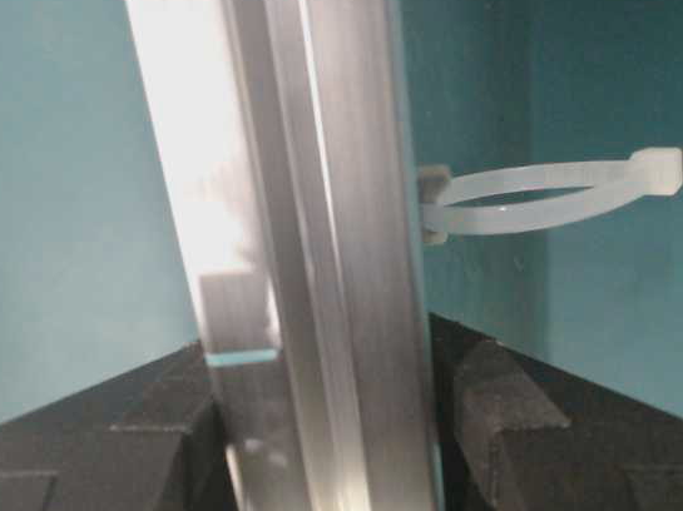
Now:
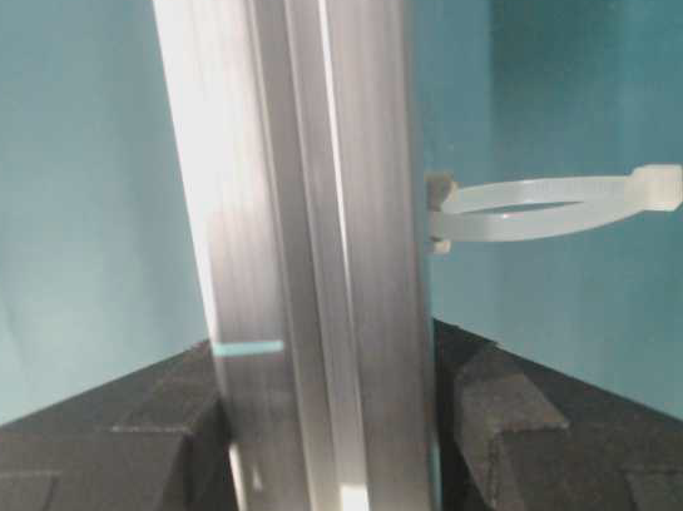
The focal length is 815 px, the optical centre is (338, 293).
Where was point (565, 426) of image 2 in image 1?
on the gripper
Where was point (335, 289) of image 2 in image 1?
moved
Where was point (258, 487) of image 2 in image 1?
moved
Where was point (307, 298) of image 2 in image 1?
moved
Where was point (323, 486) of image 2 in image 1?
moved
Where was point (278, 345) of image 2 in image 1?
moved
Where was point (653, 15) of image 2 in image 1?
out of view
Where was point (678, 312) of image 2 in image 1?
out of view
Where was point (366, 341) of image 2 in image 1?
moved
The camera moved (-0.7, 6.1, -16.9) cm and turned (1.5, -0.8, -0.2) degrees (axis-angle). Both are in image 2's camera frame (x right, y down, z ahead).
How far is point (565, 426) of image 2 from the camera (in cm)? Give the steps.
In image 1: it moves with the camera, so can't triangulate
Depth: about 9.1 cm
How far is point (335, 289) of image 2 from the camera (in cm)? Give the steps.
In image 1: it moved, so can't triangulate
Depth: about 11.3 cm
